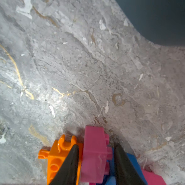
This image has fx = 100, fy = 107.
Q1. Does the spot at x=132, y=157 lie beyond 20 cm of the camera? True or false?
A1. False.

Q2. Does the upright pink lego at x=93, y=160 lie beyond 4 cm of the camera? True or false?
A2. True.

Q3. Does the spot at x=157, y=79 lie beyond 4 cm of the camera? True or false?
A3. True.

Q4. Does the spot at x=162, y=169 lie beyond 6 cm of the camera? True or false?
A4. True.

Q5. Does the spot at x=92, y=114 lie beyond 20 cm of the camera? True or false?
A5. False.

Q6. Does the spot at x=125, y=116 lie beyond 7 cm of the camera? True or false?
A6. True.

